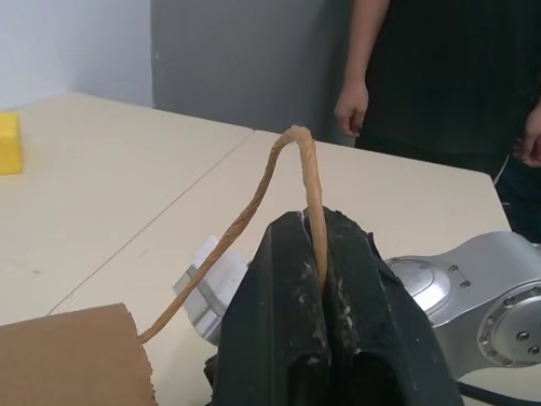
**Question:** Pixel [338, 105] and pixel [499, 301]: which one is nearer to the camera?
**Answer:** pixel [499, 301]

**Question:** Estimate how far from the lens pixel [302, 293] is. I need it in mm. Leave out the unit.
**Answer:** 65

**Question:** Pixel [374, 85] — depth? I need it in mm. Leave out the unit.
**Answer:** 914

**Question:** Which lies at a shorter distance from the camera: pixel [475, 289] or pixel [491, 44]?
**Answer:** pixel [475, 289]

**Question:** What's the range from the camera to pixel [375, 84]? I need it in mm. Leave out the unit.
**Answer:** 912

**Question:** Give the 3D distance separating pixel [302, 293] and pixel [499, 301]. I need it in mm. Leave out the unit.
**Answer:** 159

